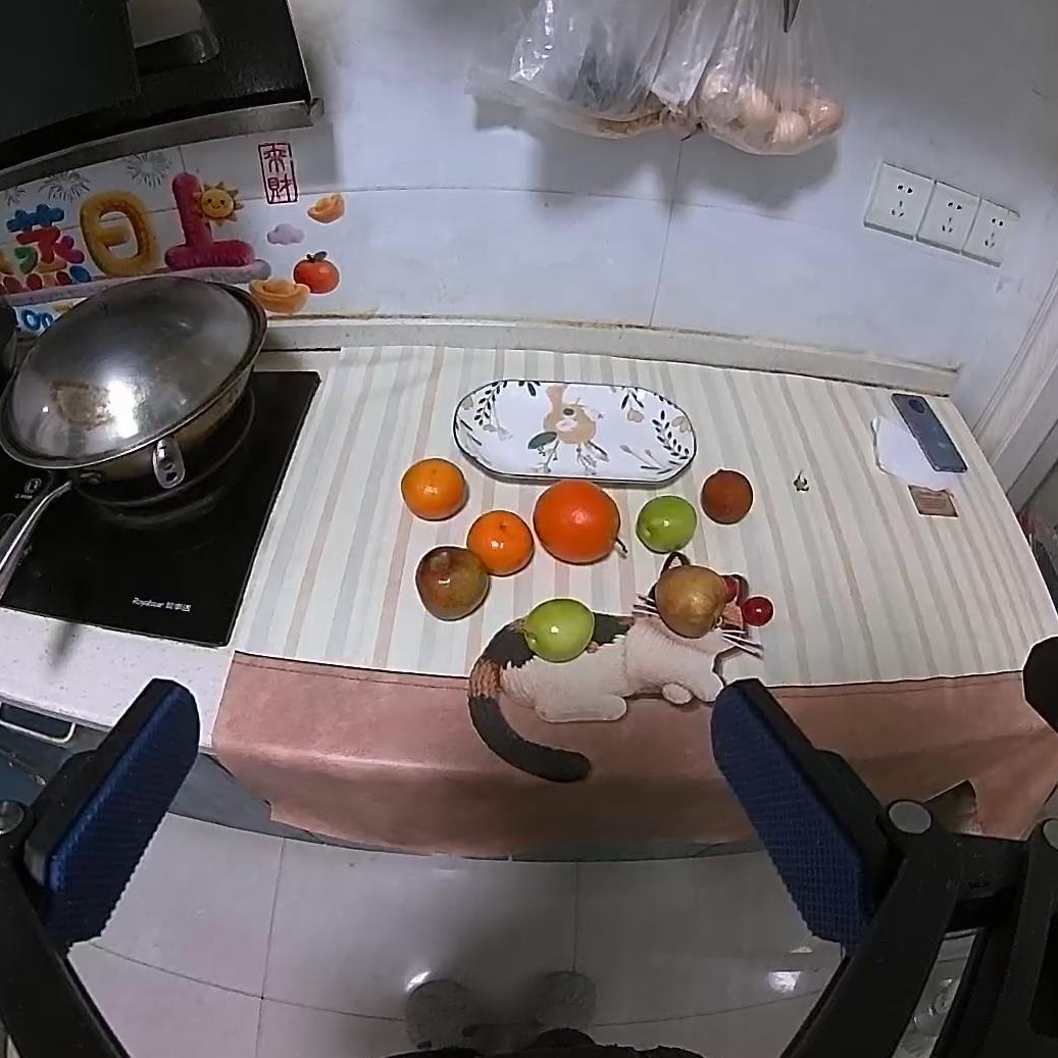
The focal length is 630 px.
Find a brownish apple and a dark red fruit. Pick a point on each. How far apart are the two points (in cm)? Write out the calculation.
Brownish apple: pixel (452, 582), depth: about 54.1 cm
Dark red fruit: pixel (726, 497), depth: about 61.0 cm
Difference in the image plane: about 29.7 cm
Depth difference = 61.0 - 54.1 = 6.9 cm
Distance = sqrt(difference in the image plane^2 + depth difference^2) = sqrt(29.7^2 + 6.9^2) = 30.5 cm
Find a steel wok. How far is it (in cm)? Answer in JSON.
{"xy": [132, 391], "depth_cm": 53.3}
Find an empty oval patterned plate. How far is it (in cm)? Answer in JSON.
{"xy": [573, 444], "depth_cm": 70.4}
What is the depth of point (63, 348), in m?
0.53
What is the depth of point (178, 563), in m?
0.61
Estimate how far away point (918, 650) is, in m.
0.51
